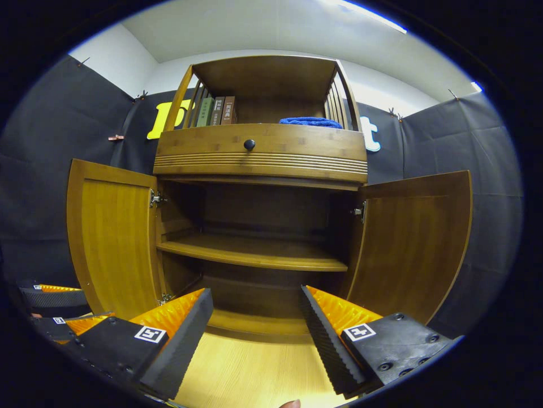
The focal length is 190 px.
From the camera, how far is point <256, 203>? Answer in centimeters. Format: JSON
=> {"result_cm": 75.1}
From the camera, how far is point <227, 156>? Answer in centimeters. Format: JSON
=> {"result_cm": 38.9}
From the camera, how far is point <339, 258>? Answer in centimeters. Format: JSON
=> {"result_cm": 46.6}
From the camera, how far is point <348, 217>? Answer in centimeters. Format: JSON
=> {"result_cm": 45.3}
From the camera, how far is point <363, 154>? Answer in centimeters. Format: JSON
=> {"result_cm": 37.5}
